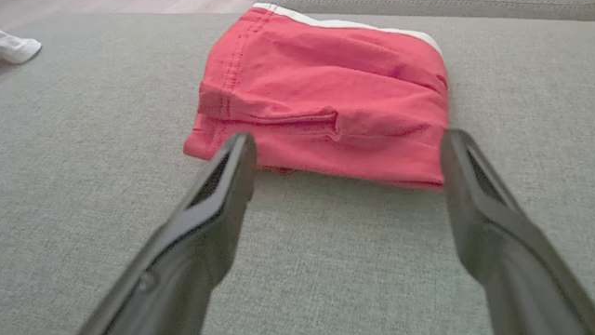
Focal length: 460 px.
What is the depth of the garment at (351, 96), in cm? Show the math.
True size: about 14.3 cm
Edges: (203, 76), (447, 110)
Size in the image = sqrt((447 - 203)^2 + (110 - 76)^2) = 246 px
Depth = focal length * true size / size in the image = 460 * 14.3 / 246 = 26.7 cm
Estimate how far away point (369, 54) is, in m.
0.28
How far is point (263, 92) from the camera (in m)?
0.27
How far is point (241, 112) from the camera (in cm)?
25.7
